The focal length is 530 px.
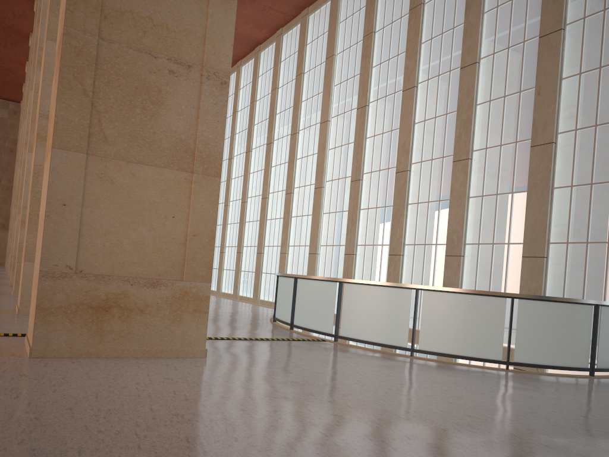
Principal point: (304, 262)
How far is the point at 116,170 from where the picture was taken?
369 inches

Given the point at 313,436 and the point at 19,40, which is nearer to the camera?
the point at 313,436

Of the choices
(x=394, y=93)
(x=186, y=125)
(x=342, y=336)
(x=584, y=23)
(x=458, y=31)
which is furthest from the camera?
(x=394, y=93)

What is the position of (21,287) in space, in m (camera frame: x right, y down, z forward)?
(-7.77, 0.68, 14.47)

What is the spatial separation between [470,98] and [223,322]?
1185 centimetres

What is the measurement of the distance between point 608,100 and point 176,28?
12.0m

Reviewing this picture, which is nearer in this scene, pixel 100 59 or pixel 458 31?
pixel 100 59

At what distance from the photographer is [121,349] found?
9429 millimetres

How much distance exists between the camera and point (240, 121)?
1515 inches

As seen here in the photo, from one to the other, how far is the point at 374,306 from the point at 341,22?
19531 mm

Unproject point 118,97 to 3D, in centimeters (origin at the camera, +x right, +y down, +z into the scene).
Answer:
(-332, -295, 936)

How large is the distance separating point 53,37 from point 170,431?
13.5 m

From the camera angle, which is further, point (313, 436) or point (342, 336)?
point (342, 336)

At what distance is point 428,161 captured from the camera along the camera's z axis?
68.6 ft

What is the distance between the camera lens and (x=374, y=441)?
19.1 feet

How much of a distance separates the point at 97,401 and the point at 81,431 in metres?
1.18

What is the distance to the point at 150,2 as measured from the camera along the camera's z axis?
961 centimetres

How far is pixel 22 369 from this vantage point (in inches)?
307

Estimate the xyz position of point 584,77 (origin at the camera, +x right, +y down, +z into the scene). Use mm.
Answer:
(8230, -5438, 15447)

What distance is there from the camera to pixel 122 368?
8.56 meters

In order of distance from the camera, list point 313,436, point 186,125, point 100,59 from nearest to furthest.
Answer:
point 313,436 → point 100,59 → point 186,125

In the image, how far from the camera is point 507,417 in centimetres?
747

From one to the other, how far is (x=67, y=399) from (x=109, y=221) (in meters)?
3.83
